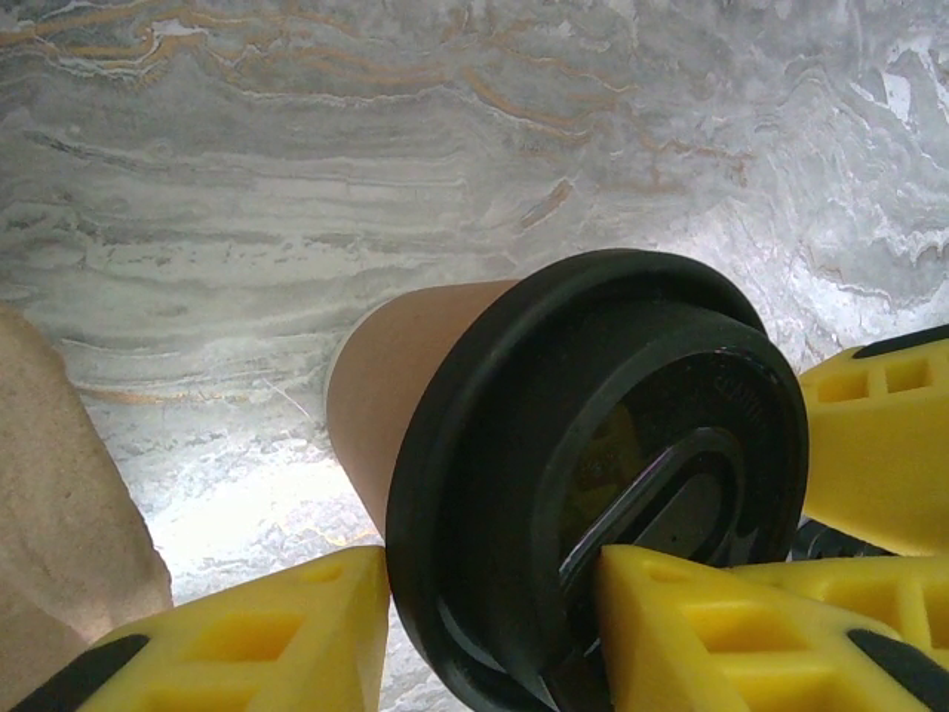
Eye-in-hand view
Question: In the direction the fingers point, how far is the round black plastic lid near (447, 373) ahead of the jaws (mm)? Just the number.
Answer: 11

Question: The round black plastic lid near (447, 373): does the gripper go up or down in its camera picture to point straight at it?
Answer: up

Question: For the round black plastic lid near (447, 373), what's the left/right correction for the gripper (mm)? Just the number. Count right as positive.
Answer: -7

